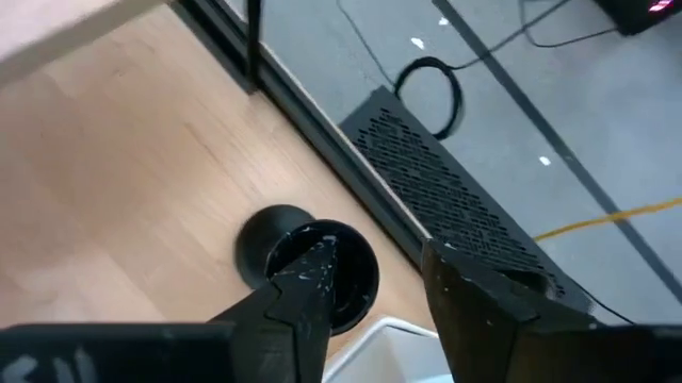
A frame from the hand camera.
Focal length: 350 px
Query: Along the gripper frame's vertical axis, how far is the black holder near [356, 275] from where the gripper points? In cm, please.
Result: 0.3 cm down.
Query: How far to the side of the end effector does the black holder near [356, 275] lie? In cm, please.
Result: 0.7 cm to the left.
